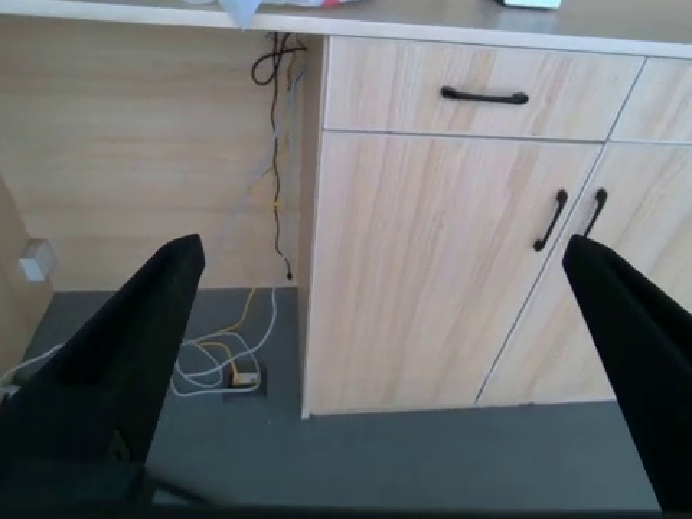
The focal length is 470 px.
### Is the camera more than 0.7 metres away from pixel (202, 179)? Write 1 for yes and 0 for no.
1

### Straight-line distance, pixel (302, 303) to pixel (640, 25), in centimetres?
80.8 centimetres

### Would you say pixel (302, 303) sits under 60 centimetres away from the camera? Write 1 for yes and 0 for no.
0

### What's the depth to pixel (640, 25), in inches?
27.6 inches

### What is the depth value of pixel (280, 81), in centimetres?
103.5 centimetres

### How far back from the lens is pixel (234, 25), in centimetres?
54.9 centimetres

